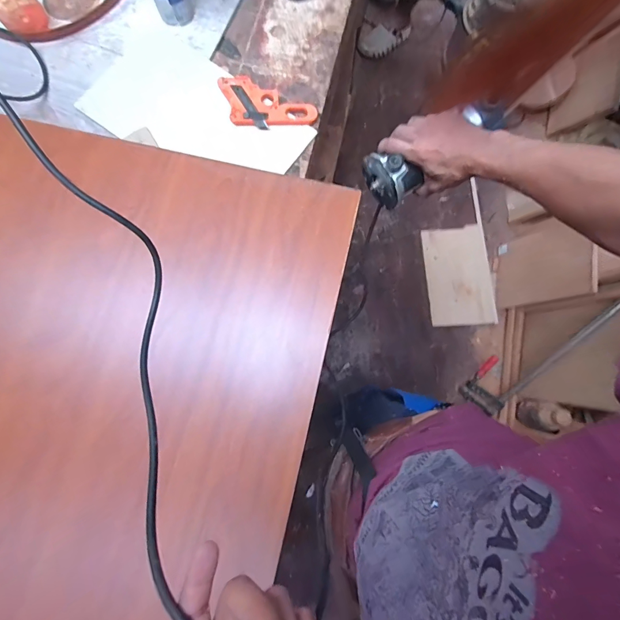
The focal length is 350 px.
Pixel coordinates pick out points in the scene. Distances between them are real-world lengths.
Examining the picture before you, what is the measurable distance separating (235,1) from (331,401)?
113.0 cm

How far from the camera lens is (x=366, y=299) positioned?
1415mm

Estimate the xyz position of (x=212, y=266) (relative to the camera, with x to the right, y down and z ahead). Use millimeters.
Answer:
(-147, -66, 529)

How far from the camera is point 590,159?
354mm

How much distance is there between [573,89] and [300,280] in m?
1.67

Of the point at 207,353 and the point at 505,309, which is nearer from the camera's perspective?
the point at 207,353

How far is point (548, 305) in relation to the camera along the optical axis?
1.30 metres

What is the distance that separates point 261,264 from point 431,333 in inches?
41.14

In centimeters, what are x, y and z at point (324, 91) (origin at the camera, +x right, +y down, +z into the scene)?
(2.6, -40.8, 65.1)

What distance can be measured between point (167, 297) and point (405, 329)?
107.5cm

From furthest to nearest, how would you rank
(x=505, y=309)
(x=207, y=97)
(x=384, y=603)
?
(x=505, y=309)
(x=207, y=97)
(x=384, y=603)

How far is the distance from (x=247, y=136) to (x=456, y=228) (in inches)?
44.50

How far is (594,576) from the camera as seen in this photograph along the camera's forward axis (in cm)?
16.9

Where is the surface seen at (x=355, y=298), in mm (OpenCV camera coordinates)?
(186, -46, 1413)

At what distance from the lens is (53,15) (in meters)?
0.68

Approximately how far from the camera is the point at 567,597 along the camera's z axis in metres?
0.17

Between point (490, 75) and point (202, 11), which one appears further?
point (490, 75)

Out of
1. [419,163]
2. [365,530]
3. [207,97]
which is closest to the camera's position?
[365,530]

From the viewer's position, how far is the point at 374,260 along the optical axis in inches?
56.21

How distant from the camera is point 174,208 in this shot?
21.12 inches

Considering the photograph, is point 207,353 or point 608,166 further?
point 207,353

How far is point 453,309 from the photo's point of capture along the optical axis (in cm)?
141.3

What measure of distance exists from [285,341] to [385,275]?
39.51 inches
